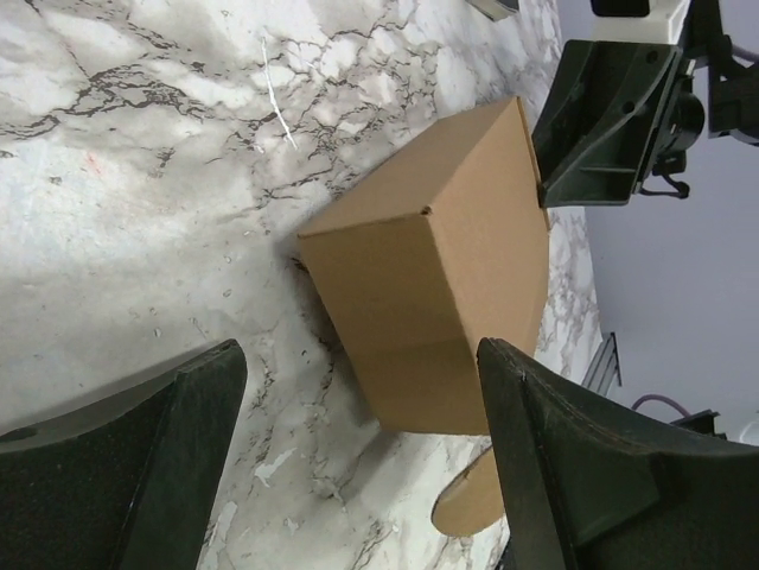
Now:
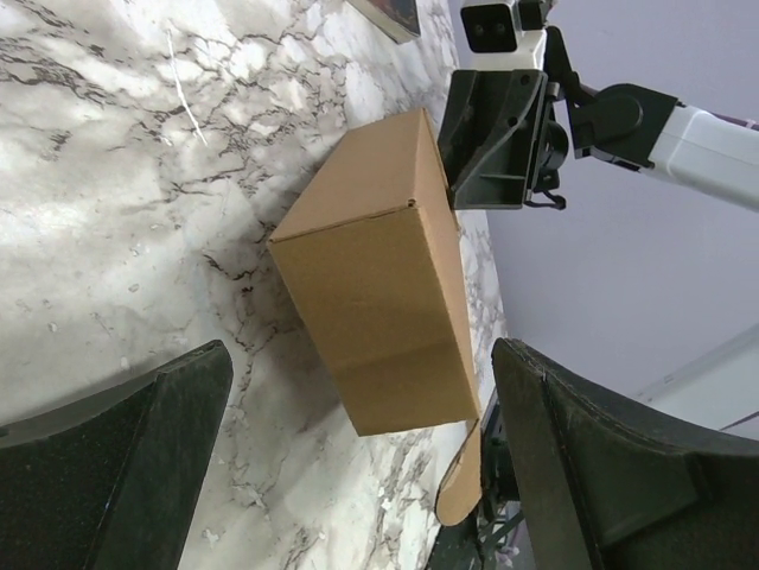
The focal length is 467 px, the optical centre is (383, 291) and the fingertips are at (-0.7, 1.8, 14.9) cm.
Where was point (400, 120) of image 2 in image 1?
[484, 110]
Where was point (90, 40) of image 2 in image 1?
[192, 58]
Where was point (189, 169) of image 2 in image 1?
[279, 174]
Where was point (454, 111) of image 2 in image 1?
[561, 89]
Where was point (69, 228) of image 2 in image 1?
[172, 240]
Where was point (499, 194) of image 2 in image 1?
[602, 188]
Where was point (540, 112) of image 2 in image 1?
[666, 95]
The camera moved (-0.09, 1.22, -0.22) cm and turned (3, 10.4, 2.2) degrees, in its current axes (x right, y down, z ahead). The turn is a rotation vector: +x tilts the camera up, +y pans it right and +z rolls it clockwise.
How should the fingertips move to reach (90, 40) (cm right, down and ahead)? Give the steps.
Match in image 1: (192, 58)
Lens distortion: small
Corrected for the turn = (192, 58) rotated by (-3, -10.4, -2.2) degrees = (81, 76)
Shift in y = 76 − 40 = 36 px
Pixels from centre = 76 − 291 = -215 px
Depth = (focal length × move down − pixels from centre × move ahead) ÷ shift = (467 × 1.22 − (-215) × (-0.22)) ÷ 36 = (569.74 − 47.3) ÷ 36 = 522.44 ÷ 36 = 14.5 cm
Right of the camera = (x − centre x) × depth ÷ focal length = (90 − 383) × 14.5 ÷ 467 = -9.1 cm
Down from the camera = (y − centre y) × depth ÷ focal length = (40 − 291) × 14.5 ÷ 467 = -7.8 cm
From the fingertips = (right, down, depth) − fingertips = (-9.1, -7.8, 14.5) − (-0.7, 1.8, 14.9) = (-8.4, -9.6, -0.4) cm
Between the fingers? no
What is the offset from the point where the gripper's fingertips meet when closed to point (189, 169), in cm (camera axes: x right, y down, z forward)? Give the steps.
Match in image 1: (279, 174)
Lens distortion: small
Corrected for the turn = (279, 174) rotated by (-3, -10.4, -2.2) degrees = (183, 199)
Shift in y = 199 − 169 = 30 px
Pixels from centre = 199 − 291 = -92 px
Depth = (focal length × move down − pixels from centre × move ahead) ÷ shift = (467 × 1.22 − (-92) × (-0.22)) ÷ 30 = (569.74 − 20.24) ÷ 30 = 549.5 ÷ 30 = 18.3 cm
Right of the camera = (x − centre x) × depth ÷ focal length = (189 − 383) × 18.3 ÷ 467 = -7.6 cm
Down from the camera = (y − centre y) × depth ÷ focal length = (169 − 291) × 18.3 ÷ 467 = -4.8 cm
From the fingertips = (right, down, depth) − fingertips = (-7.6, -4.8, 18.3) − (-0.7, 1.8, 14.9) = (-6.9, -6.6, 3.4) cm
Between the fingers? no
